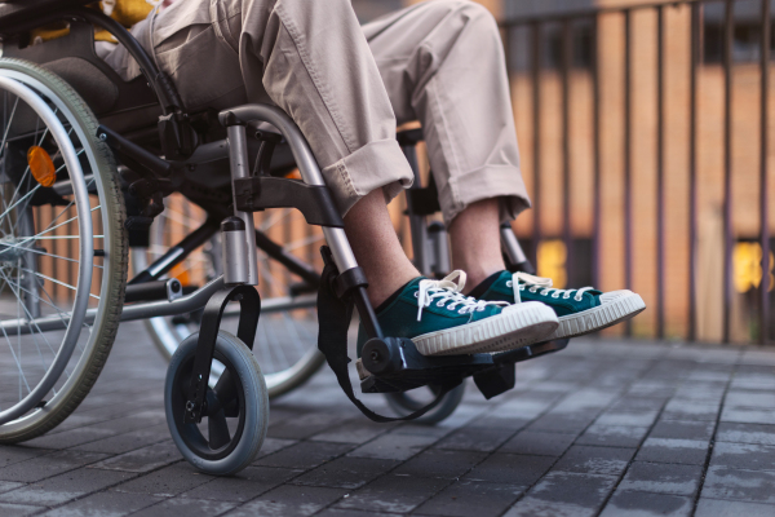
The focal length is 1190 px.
The vertical metal bar seen at x=659, y=173: how much farther than the rolled pant cuff seen at x=368, y=173 (m)?
1.63

Depth reading at the teal sneaker seen at x=459, y=321 (m)?
1.63

Which has the larger depth value, the paving stone seen at x=242, y=485 or pixel x=432, y=266?
pixel x=432, y=266

Camera-wise, pixel x=348, y=67 or pixel x=163, y=328, which is closer?
pixel x=348, y=67

